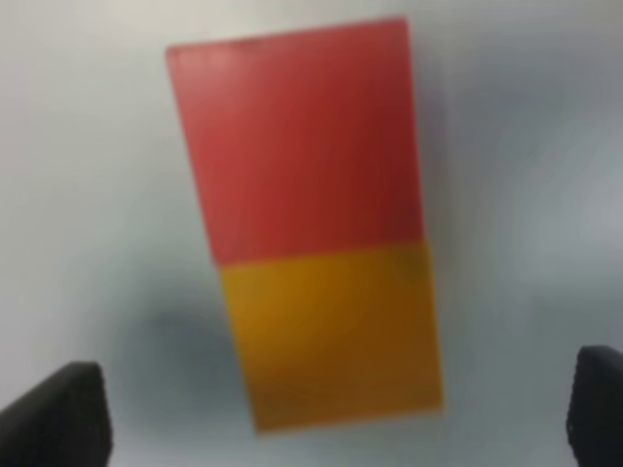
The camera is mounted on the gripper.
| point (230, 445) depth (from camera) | 18.6 cm |
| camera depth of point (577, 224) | 17.2 cm |
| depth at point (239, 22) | 15.1 cm |
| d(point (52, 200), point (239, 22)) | 6.9 cm |
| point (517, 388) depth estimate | 18.4 cm |
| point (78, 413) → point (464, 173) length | 11.4 cm |
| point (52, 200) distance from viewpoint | 16.1 cm |
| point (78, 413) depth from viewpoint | 10.6 cm |
